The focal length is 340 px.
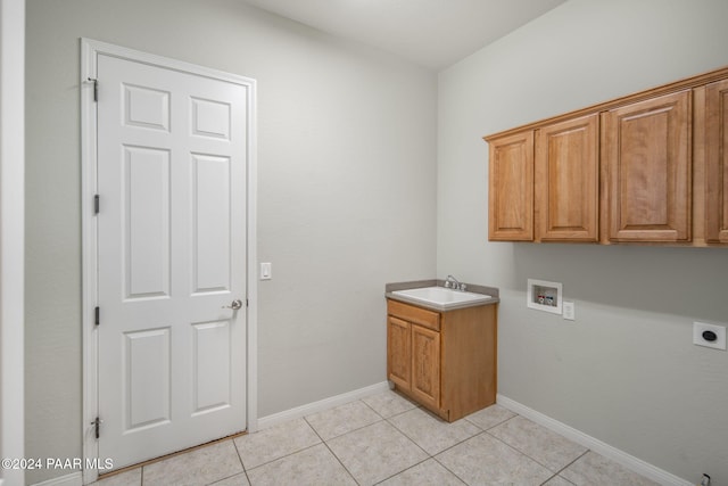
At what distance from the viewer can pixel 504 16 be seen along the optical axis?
2.52m

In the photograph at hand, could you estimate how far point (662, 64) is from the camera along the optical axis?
1.93m

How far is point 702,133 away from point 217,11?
286cm

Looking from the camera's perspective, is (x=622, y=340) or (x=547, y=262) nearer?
(x=622, y=340)

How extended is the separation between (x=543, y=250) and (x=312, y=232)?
1.76 metres

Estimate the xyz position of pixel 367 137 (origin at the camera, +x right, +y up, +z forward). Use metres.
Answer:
(0.03, 0.93, 2.96)

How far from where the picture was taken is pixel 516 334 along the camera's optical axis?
8.90ft

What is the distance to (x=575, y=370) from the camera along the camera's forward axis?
7.66 feet

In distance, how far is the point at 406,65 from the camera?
10.4 feet

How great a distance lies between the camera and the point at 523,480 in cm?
194

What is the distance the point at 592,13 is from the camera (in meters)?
2.23

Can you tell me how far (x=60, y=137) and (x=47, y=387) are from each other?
1368 millimetres

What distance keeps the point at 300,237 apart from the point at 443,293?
1.48 metres

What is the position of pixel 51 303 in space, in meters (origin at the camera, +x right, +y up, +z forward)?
(-1.71, -0.33, 1.85)

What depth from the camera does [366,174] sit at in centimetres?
296

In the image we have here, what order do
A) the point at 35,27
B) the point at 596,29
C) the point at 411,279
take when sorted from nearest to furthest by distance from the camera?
the point at 35,27 < the point at 596,29 < the point at 411,279

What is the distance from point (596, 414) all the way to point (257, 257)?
8.27 ft

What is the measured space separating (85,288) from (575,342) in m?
3.09

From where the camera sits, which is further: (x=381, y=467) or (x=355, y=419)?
(x=355, y=419)

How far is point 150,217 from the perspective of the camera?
6.86 ft

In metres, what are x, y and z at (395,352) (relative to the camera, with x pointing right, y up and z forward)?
(0.28, -0.97, 3.02)

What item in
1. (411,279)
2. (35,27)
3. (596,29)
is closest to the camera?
(35,27)

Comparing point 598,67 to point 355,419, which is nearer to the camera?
point 598,67
